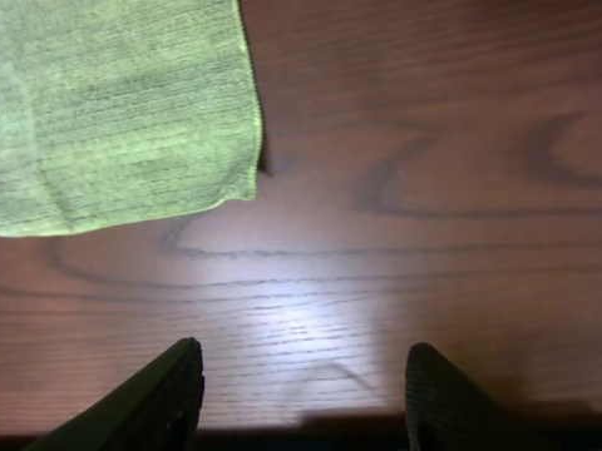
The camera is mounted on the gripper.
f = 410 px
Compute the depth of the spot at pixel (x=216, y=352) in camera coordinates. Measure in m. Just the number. 0.297
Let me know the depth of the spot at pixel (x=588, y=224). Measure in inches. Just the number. 9.2
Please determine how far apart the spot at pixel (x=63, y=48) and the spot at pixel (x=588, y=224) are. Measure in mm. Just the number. 336
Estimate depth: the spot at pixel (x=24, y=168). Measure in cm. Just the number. 28.1
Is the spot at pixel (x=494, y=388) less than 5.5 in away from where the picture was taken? No.
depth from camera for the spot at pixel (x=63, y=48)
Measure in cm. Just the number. 25.4
